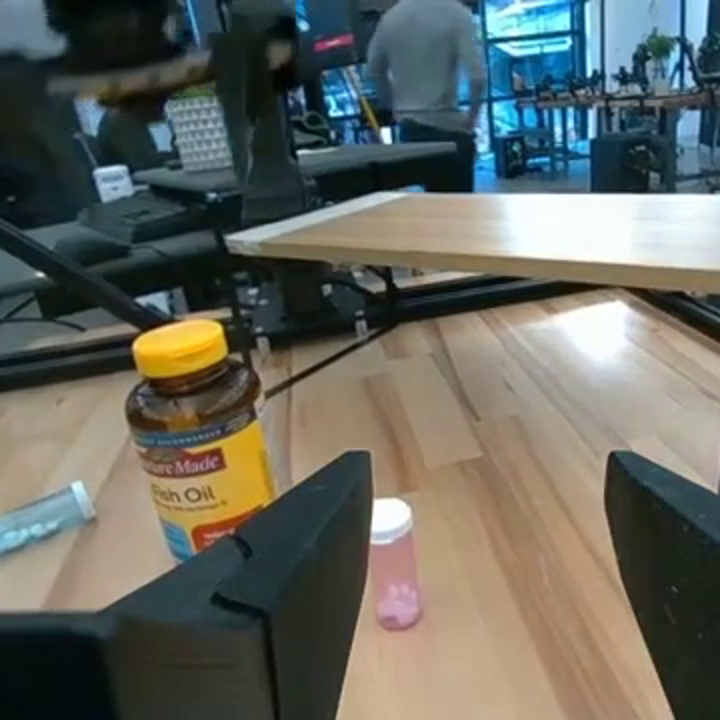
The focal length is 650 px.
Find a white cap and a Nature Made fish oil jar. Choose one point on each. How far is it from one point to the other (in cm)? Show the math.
White cap: pixel (393, 517), depth ≈ 29.6 cm
Nature Made fish oil jar: pixel (193, 403), depth ≈ 31.6 cm
Difference across the image ≈ 11.1 cm
Depth difference = 31.6 - 29.6 = 2.0 cm
Distance = √(difference across the image² + depth difference²) = √(11.1² + 2.0²) = 11.3 cm
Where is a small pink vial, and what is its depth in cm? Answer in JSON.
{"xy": [393, 563], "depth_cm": 29.9}
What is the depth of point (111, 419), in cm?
58.2
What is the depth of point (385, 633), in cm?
31.5
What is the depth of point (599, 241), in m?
0.383
